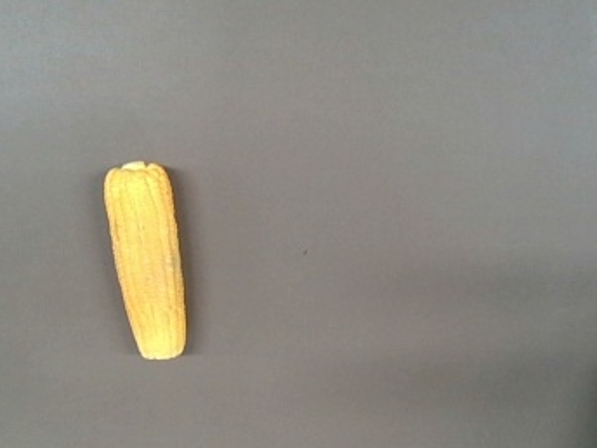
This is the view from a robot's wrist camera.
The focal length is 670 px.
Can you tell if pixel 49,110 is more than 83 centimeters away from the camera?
Nope.
